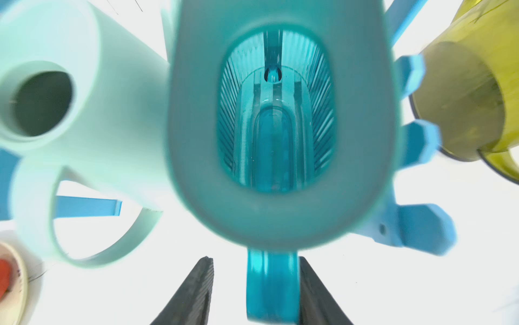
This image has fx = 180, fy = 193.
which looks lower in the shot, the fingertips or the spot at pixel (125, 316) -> The spot at pixel (125, 316)
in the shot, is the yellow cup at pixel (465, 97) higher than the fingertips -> Yes
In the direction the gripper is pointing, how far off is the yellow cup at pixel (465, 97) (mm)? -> 146 millimetres
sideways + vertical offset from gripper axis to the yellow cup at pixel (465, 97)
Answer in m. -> Right by 0.230 metres, up by 0.059 metres
